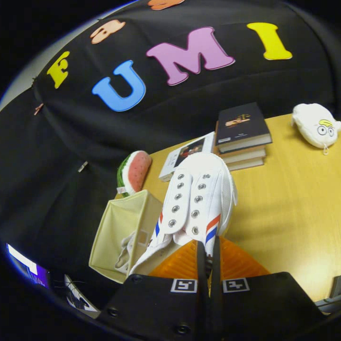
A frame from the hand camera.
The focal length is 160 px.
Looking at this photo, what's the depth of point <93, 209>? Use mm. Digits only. 1102
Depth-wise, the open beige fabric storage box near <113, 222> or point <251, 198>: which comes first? point <251, 198>
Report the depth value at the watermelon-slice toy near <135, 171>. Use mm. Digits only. 723
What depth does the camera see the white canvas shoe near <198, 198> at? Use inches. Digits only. 6.0
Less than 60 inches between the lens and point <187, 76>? Yes.
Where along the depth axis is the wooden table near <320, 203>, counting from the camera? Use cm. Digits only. 22.7
